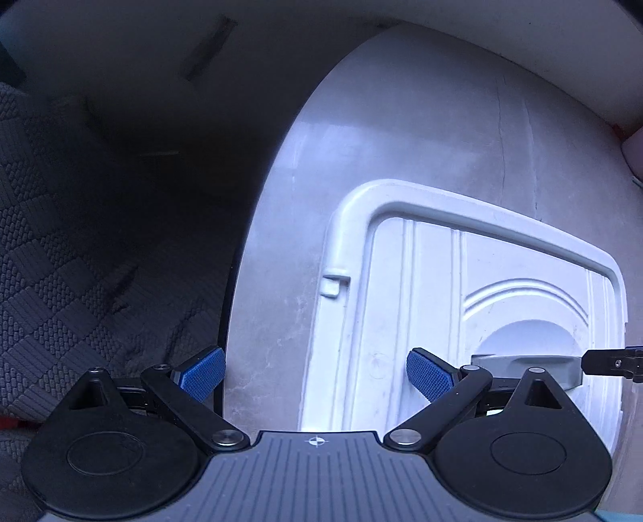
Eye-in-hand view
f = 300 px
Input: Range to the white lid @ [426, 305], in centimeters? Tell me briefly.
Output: The depth of the white lid @ [426, 305] is 16.4 cm.
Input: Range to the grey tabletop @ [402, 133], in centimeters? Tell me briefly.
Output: The camera is separated from the grey tabletop @ [402, 133] by 19.5 cm.
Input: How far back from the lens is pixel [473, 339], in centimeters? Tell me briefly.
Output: The distance between the lens and pixel [473, 339] is 16.4 cm.
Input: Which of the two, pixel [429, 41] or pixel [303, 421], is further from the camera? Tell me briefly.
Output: Of pixel [429, 41] and pixel [303, 421], the one farther from the camera is pixel [429, 41].
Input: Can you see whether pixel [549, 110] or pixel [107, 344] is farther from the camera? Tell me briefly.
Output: Of the two, pixel [549, 110] and pixel [107, 344], the farther is pixel [107, 344].
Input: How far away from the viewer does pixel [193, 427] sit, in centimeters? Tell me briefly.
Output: The camera is separated from pixel [193, 427] by 6.4 cm.
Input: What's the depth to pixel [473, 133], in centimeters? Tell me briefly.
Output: Measured from the camera, pixel [473, 133] is 20.8 cm away.
